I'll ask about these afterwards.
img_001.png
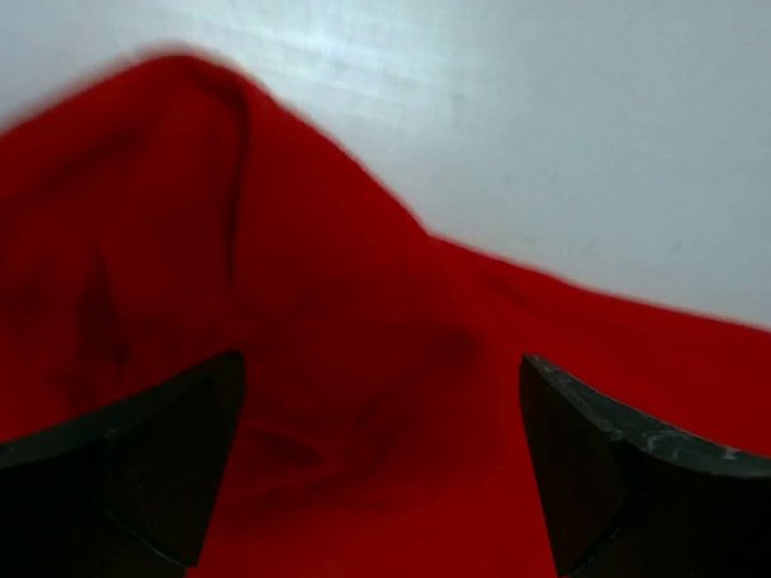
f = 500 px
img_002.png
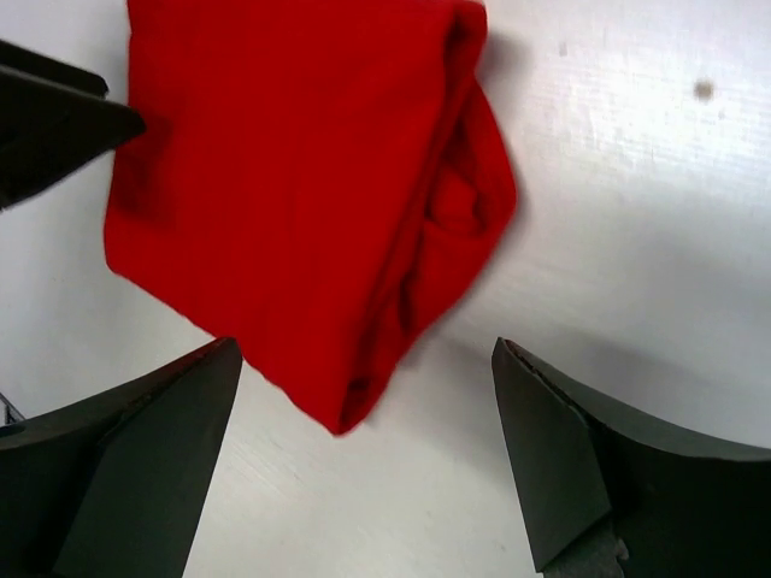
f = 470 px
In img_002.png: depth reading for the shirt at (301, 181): 25 cm.
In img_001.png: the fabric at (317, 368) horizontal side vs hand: Left.
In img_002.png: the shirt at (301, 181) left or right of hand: Left.
